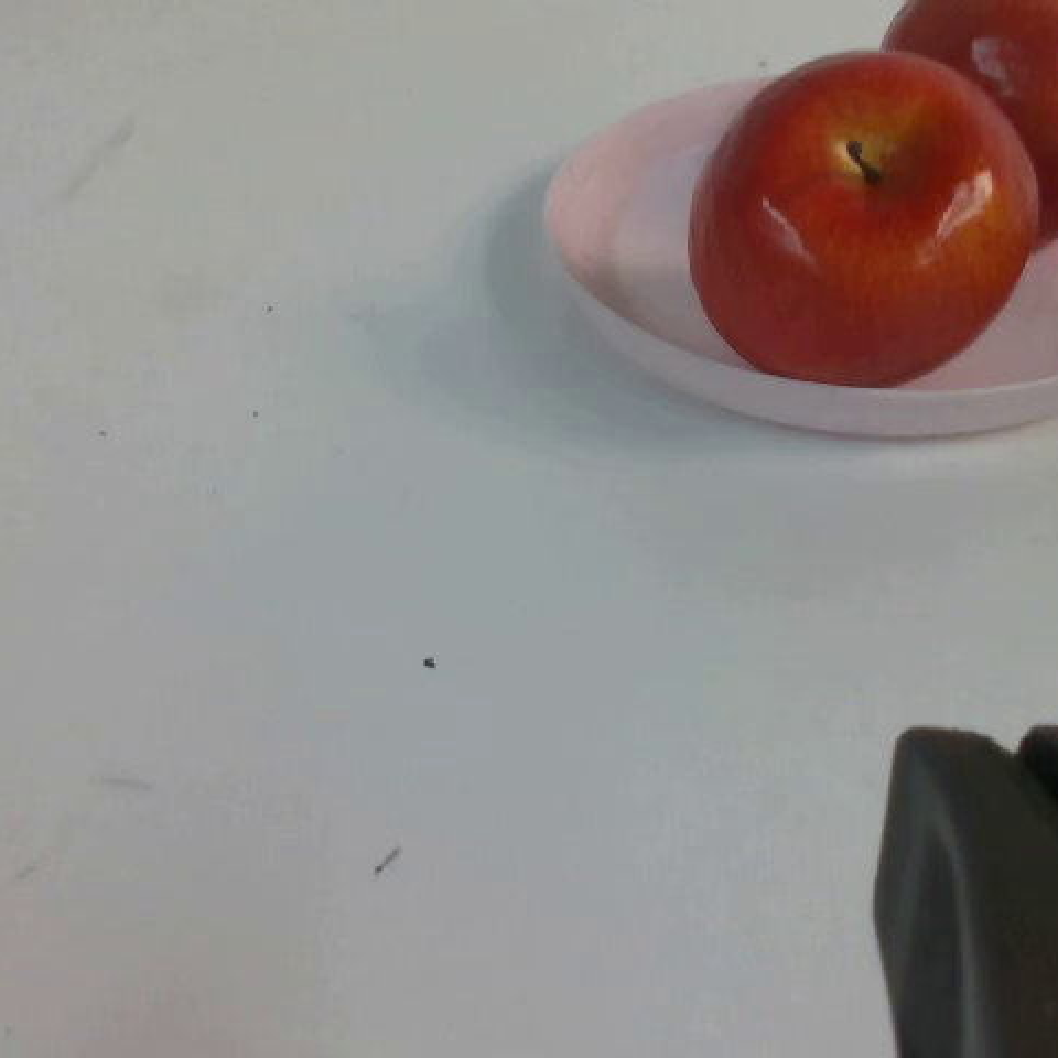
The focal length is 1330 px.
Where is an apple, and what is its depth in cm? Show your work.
Location: (867, 203)
Opposite edges: (691, 218), (1037, 218)
Span in pixels = 1037 - 691 = 346 px
Physical span ≈ 7.9 cm
Depth = focal length * physical span / span in pixels = 1330 * 7.9 / 346 = 30.4 cm
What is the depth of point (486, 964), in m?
0.240
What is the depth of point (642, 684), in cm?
28.6
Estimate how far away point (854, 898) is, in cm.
24.4
